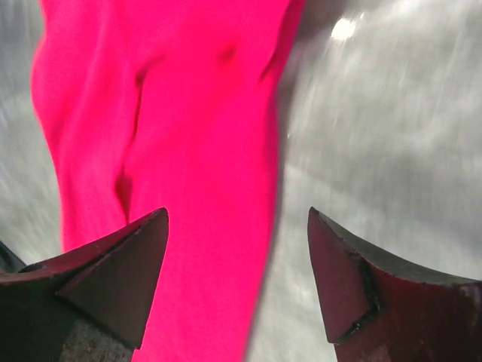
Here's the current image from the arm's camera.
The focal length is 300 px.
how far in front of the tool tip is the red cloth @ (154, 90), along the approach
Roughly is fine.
109 mm along the approach axis.
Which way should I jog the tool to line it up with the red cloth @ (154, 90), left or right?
Hmm, left.
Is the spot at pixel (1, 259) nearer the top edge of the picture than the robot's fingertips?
No.
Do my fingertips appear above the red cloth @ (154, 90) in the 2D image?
No.
